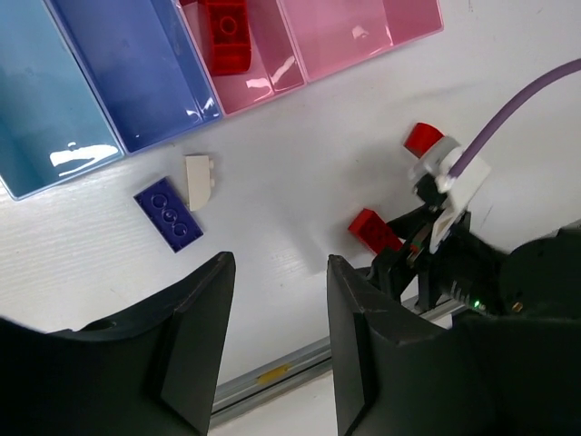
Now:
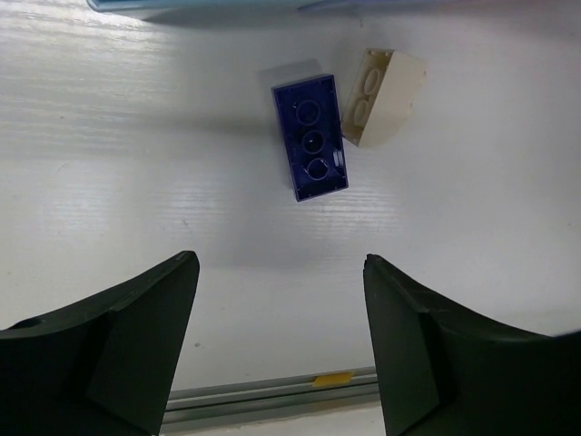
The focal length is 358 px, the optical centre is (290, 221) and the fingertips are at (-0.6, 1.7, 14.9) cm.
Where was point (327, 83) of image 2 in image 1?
[163, 182]
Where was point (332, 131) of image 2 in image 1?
[179, 206]
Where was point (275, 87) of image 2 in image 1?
[134, 195]
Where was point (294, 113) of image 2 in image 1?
[151, 205]
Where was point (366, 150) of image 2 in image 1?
[197, 210]
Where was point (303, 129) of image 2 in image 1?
[160, 211]
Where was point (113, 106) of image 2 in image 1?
[46, 236]
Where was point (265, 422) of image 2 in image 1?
[229, 423]
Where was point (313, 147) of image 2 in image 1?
[171, 219]
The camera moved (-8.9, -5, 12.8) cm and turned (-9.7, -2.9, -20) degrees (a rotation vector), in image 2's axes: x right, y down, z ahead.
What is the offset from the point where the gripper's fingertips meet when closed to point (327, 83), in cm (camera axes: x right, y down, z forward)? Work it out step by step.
Same point in image 1: (163, 182)
Lens distortion: small
Without the rotation = (163, 182) rotated by (9.7, 2.9, 20) degrees = (210, 81)
Disparity in x = 210 - 327 = -117 px
Pixels from centre = 210 - 290 = -80 px
Depth = (focal length * move right - pixels from centre * move ahead) / disparity = (358 * (-8.9) - (-80) * 12.8) / (-117) = (-3186.2 - (-1024)) / (-117) = -2162.2 / (-117) = 18.5 cm
Right of the camera = (x - centre x) * depth / focal length = (327 - 290) * 18.5 / 358 = 1.9 cm
Down from the camera = (y - centre y) * depth / focal length = (83 - 221) * 18.5 / 358 = -7.1 cm
From the fingertips = (right, down, depth) - fingertips = (1.9, -7.1, 18.5) - (-0.6, 1.7, 14.9) = (2.5, -8.8, 3.6) cm
Between the fingers? no
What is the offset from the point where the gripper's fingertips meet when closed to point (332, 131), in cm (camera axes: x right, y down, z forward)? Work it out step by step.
Same point in image 1: (179, 206)
Lens distortion: small
Without the rotation = (179, 206) rotated by (9.7, 2.9, 20) degrees = (218, 111)
Disparity in x = 218 - 332 = -114 px
Pixels from centre = 218 - 290 = -72 px
Depth = (focal length * move right - pixels from centre * move ahead) / disparity = (358 * (-8.9) - (-72) * 12.8) / (-114) = (-3186.2 - (-921.6)) / (-114) = -2264.6 / (-114) = 19.9 cm
Right of the camera = (x - centre x) * depth / focal length = (332 - 290) * 19.9 / 358 = 2.3 cm
Down from the camera = (y - centre y) * depth / focal length = (131 - 221) * 19.9 / 358 = -5.0 cm
From the fingertips = (right, down, depth) - fingertips = (2.3, -5.0, 19.9) - (-0.6, 1.7, 14.9) = (2.9, -6.7, 5.0) cm
Between the fingers? no
